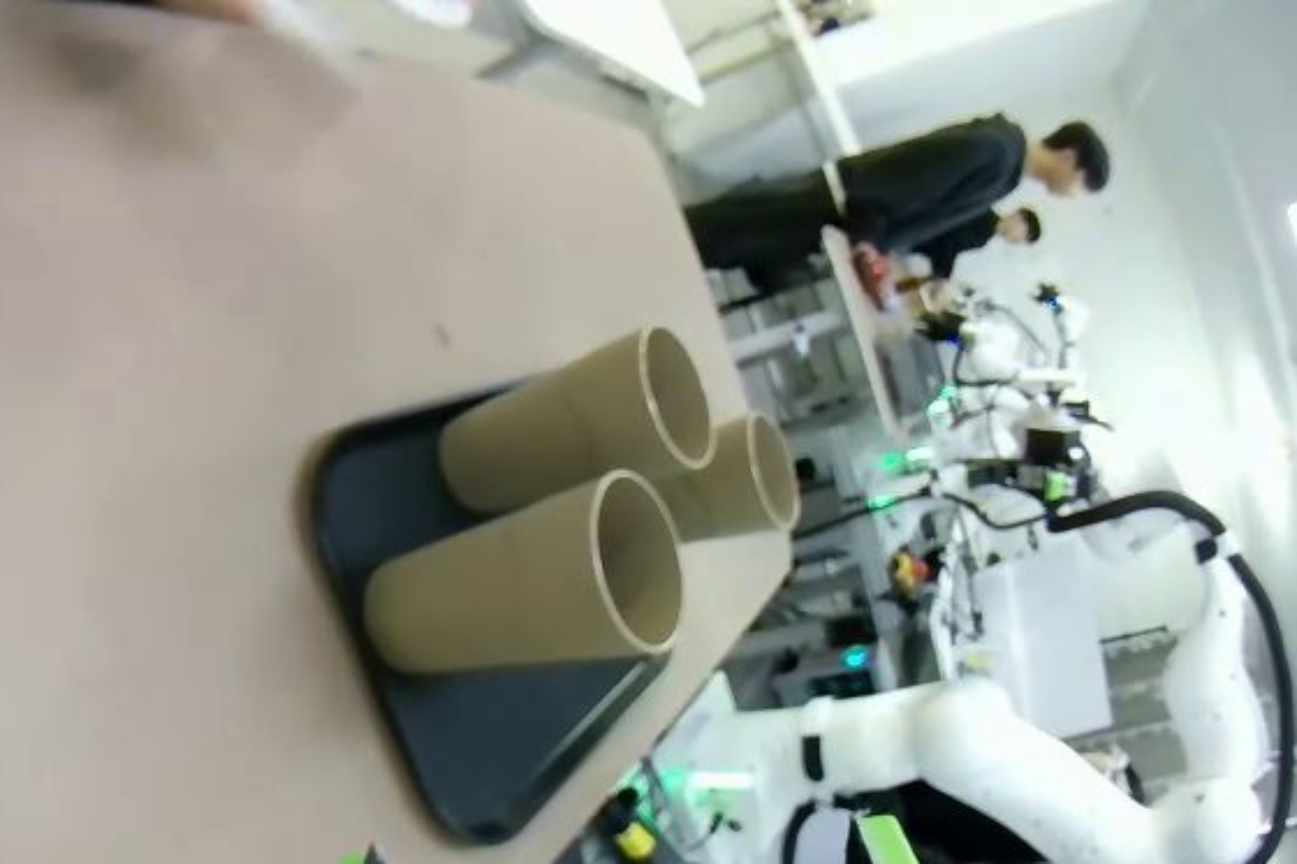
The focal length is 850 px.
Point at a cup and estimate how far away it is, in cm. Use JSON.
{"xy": [624, 408], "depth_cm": 44.7}
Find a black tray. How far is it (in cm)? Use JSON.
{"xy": [492, 740], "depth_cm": 52.0}
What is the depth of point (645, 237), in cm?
91.2
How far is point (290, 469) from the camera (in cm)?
43.7
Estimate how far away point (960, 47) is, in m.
3.036
